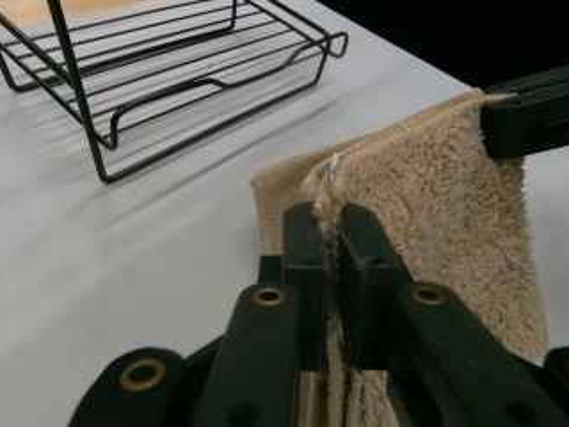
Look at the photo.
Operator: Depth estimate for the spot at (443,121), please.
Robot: 13.3cm
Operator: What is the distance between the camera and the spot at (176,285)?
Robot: 18.7cm
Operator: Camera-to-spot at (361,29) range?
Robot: 42.6cm
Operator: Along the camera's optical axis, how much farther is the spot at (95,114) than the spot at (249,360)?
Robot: 19.8cm
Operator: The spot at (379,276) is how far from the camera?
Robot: 7.2cm
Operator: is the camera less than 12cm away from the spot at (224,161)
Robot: nope
